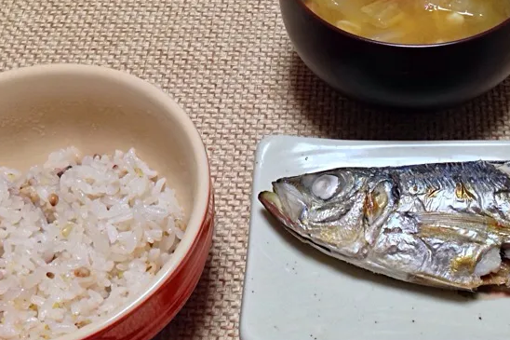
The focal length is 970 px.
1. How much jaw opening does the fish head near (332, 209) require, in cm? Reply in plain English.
A gripper closing on the fish head near (332, 209) needs an opening of about 4 cm.
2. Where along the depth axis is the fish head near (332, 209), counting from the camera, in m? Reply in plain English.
In this image, the depth of the fish head near (332, 209) is roughly 0.40 m.
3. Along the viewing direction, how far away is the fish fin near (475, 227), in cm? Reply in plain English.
The distance from the camera to the fish fin near (475, 227) is 40 cm.
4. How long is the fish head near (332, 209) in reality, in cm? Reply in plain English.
At its longest, the fish head near (332, 209) measures roughly 6 cm.
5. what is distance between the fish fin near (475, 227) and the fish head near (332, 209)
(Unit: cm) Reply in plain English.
The direct distance between the fish fin near (475, 227) and the fish head near (332, 209) works out to 6 cm.
